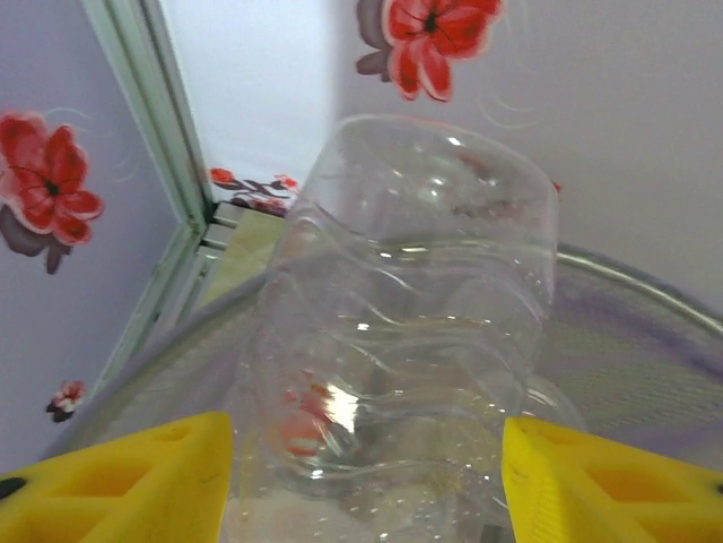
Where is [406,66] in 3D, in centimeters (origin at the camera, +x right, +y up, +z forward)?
(3.1, 14.4, 31.1)

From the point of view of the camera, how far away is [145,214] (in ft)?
1.379

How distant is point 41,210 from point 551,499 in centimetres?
34.5

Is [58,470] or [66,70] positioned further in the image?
[66,70]

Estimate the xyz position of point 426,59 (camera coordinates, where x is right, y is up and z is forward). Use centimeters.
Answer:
(4.5, 14.5, 30.3)

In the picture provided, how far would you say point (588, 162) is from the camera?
1.133ft

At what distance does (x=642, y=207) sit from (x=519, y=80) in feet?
0.540

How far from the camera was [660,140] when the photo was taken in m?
0.316

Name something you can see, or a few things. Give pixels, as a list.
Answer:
- plastic bottle (407,328)

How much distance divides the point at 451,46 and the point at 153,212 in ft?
1.025

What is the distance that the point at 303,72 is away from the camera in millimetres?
334

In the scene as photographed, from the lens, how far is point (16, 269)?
288mm

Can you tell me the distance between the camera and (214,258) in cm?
47.4

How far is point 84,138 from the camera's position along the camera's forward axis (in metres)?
0.320

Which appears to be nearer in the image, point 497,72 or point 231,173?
point 497,72

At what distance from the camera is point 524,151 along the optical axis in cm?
35.0

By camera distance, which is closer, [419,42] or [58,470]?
[58,470]

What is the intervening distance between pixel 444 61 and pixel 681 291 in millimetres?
344
